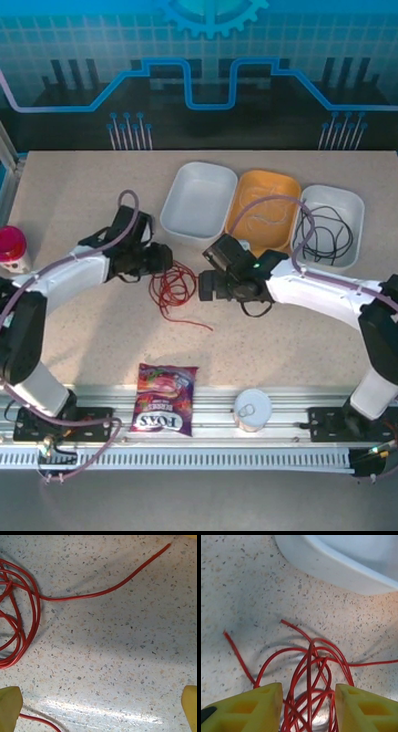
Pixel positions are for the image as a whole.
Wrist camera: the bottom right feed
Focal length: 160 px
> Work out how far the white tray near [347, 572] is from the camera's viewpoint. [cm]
roughly 11.7 centimetres
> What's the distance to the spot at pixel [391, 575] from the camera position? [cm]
roughly 17.7 centimetres
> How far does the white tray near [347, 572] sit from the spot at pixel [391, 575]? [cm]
roughly 9.5 centimetres
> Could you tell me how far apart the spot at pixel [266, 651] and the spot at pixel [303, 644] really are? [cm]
roughly 3.7 centimetres
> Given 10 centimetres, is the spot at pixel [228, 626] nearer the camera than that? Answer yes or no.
no
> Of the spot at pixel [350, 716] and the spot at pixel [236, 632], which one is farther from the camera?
the spot at pixel [236, 632]
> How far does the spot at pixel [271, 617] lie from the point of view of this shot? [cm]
roughly 15.2 centimetres
